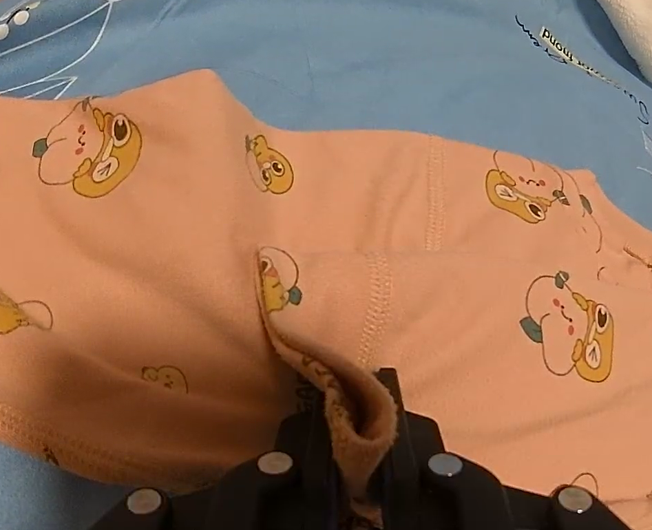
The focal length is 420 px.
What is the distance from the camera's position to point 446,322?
12.5 centimetres

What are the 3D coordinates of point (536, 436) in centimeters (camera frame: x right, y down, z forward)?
(6.5, 5.3, 11.2)

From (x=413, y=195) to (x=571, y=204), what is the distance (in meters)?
0.089

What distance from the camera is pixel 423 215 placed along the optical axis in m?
0.146

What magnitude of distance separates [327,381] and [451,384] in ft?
0.135

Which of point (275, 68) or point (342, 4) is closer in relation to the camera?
point (275, 68)

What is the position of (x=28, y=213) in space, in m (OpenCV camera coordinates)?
(-0.094, -0.017, 0.108)

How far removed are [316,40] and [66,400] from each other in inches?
7.53

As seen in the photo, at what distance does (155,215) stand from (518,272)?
124 mm

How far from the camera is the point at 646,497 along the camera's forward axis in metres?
0.108

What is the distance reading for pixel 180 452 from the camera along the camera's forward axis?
8.9 centimetres

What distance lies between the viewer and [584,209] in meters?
0.178

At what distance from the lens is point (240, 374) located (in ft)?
0.334

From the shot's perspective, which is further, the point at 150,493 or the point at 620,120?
the point at 620,120

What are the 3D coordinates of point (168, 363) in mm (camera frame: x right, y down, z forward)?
(-40, 24, 98)

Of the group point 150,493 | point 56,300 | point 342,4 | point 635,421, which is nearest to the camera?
point 150,493

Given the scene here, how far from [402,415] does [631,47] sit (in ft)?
1.608

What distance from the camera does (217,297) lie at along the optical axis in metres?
0.107

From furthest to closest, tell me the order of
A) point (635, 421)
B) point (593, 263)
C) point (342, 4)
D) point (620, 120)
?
point (620, 120), point (342, 4), point (593, 263), point (635, 421)

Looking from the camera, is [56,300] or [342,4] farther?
[342,4]

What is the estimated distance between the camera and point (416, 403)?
10.8 centimetres

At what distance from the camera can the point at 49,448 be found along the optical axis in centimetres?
7.5

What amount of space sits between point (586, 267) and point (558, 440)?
0.270 feet
